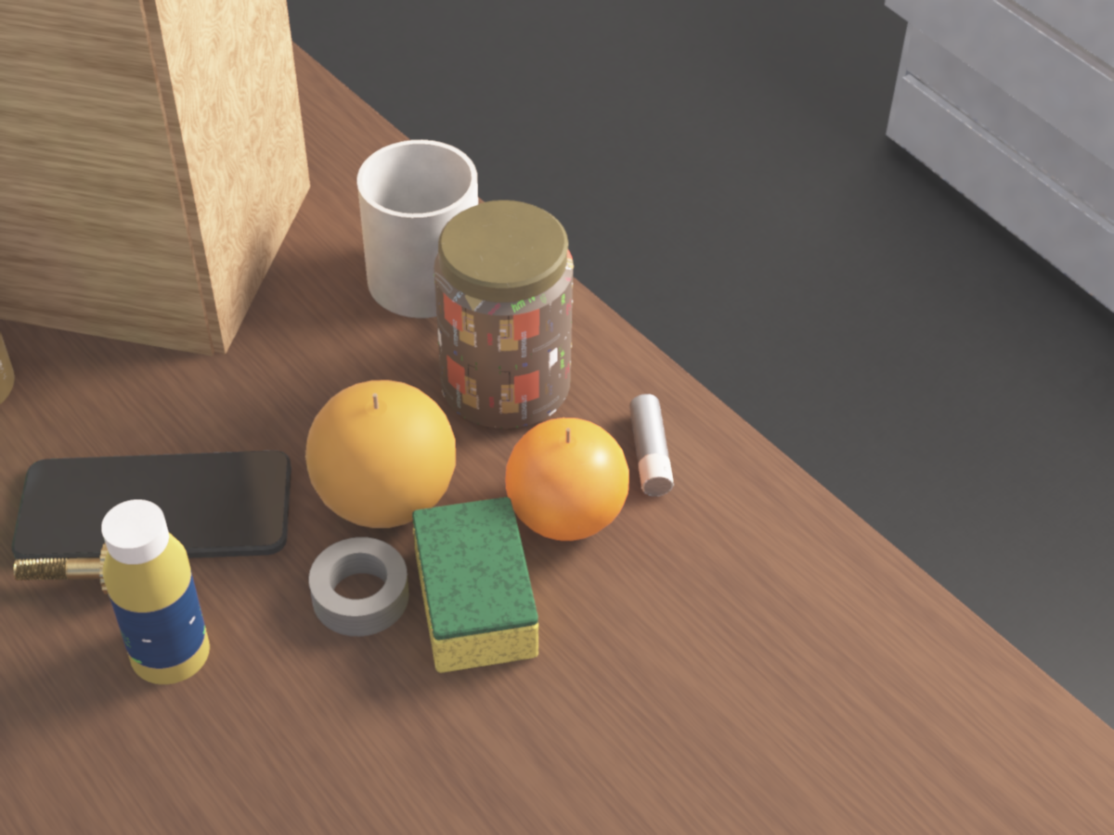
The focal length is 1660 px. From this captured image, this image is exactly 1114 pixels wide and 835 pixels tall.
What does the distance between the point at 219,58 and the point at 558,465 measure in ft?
1.001

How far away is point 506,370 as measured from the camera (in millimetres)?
961

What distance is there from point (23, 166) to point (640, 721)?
1.549ft

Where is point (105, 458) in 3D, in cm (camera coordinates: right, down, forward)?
(-26.5, 2.4, 97.7)

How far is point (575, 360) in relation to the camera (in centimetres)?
104.6

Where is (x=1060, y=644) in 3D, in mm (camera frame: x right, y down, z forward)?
(507, 229, 1677)

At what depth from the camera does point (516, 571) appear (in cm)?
88.9

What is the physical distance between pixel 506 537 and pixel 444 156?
28.1 cm

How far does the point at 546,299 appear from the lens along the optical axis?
36.79 inches

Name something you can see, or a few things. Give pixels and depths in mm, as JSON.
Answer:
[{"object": "mug", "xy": [408, 236], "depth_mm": 1018}, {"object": "jar", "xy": [504, 314], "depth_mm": 928}]

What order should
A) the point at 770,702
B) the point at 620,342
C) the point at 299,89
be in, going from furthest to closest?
1. the point at 299,89
2. the point at 620,342
3. the point at 770,702

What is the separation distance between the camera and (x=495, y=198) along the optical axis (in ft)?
6.981

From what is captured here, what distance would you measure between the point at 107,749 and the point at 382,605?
0.159 metres

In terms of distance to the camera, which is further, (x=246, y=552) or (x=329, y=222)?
(x=329, y=222)

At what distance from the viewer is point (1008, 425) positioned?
6.152 feet

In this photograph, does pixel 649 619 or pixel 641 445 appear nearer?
pixel 649 619

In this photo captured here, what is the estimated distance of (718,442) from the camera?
1.001 m

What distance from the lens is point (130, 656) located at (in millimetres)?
876
